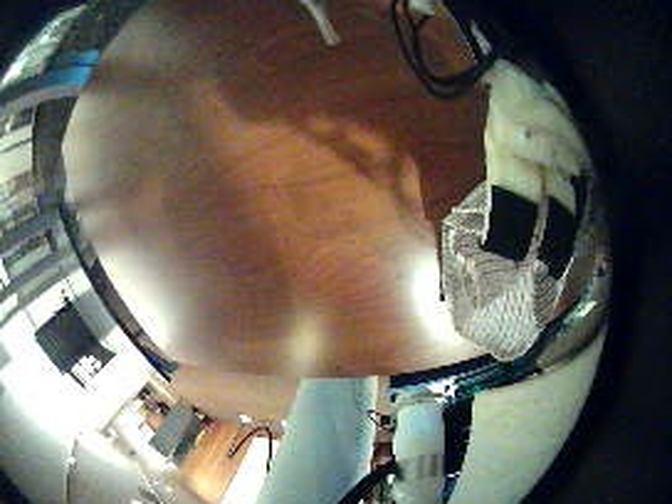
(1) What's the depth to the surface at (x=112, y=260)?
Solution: 16.6 centimeters
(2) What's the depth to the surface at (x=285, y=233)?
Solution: 13.8 centimeters
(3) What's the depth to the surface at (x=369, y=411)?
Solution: 46.0 centimeters
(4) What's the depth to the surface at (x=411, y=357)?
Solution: 18.3 centimeters
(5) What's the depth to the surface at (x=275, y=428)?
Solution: 236.3 centimeters
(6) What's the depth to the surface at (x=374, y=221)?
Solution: 13.1 centimeters
